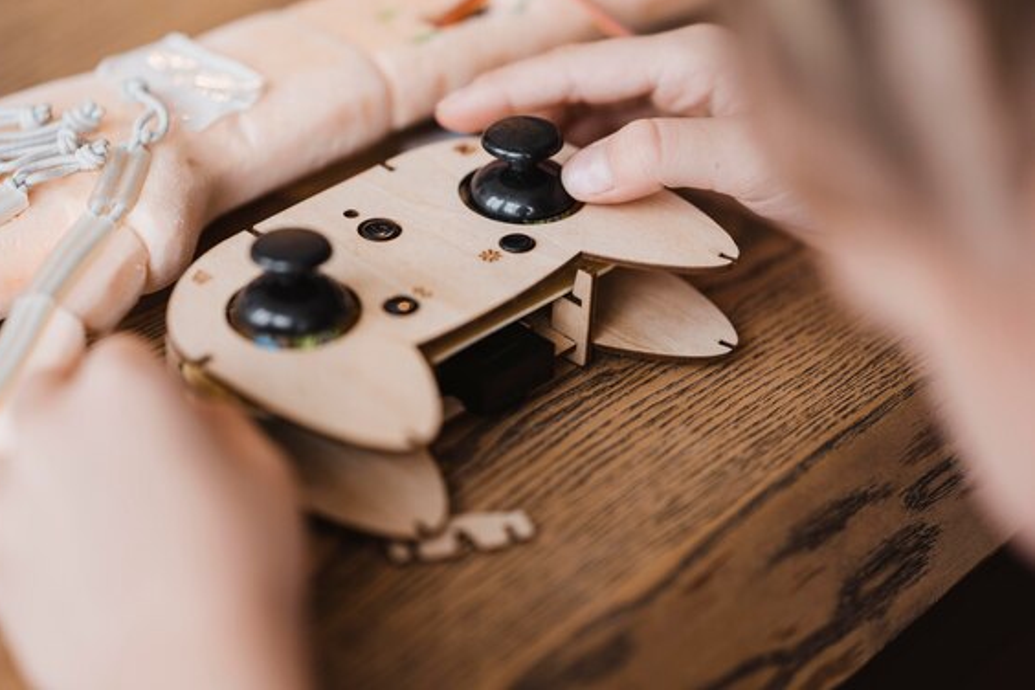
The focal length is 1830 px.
Q1. The wooden game controller located at [437, 311] is how far from the black plastic component under controller located at [498, 369]? [centimeters] Answer in a sentence.
A1. As the crow flies, the black plastic component under controller located at [498, 369] to the wooden game controller located at [437, 311] is 2.6 cm.

Q2. Compute the depth of the wooden game controller located at [437, 311] in camera coordinates. [centimeters] Answer in a sentence.
A2. The range from the camera to the wooden game controller located at [437, 311] is 47.0 cm.

Q3. Measure how far the point at [685, 243] and the point at [812, 441] are from each other. [centimeters] Reply in plain English.
A3. Straight-line distance, the point at [685, 243] to the point at [812, 441]: 6.3 cm.

Q4. Depth to the black plastic component under controller located at [498, 369], please. [centimeters] Answer in a sentence.
A4. The black plastic component under controller located at [498, 369] has a depth from the camera of 48.4 cm.

Q5. Say which is nearer to the lens: the point at [861, 142] or the point at [685, 243]. Answer in a sentence.
A5. From the camera's viewpoint, the closer of the point at [861, 142] and the point at [685, 243] is the point at [861, 142].

